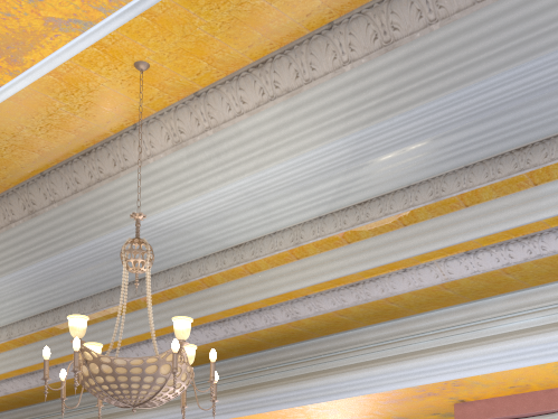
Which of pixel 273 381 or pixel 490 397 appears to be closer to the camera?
pixel 490 397

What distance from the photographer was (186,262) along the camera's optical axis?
287 inches

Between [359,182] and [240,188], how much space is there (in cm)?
82

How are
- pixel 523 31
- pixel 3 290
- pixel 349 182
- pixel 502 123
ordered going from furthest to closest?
pixel 3 290, pixel 349 182, pixel 502 123, pixel 523 31

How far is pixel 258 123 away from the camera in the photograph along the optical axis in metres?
6.25

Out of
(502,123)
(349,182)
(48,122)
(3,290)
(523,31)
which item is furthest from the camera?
(3,290)

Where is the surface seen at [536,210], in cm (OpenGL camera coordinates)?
(144, -1, -559)

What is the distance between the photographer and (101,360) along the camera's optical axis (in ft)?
17.0

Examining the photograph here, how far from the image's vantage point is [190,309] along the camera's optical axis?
24.2 feet

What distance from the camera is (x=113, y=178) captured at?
23.3 feet

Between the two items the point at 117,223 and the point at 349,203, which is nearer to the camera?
the point at 349,203

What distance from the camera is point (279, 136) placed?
6185mm

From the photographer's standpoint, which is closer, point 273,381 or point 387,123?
point 387,123

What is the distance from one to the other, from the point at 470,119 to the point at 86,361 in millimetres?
2502

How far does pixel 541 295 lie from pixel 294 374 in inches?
78.3

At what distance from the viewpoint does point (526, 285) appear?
20.6 feet

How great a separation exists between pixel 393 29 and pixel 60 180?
9.71ft

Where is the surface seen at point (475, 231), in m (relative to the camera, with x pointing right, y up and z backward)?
(1.15, -0.13, -5.82)

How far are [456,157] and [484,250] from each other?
577 millimetres

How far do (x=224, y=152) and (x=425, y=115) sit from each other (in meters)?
1.40

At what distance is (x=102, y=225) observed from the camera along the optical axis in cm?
731

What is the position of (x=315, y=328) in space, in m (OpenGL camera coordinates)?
(0.28, -0.87, -7.22)

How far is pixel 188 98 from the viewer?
6.50 m
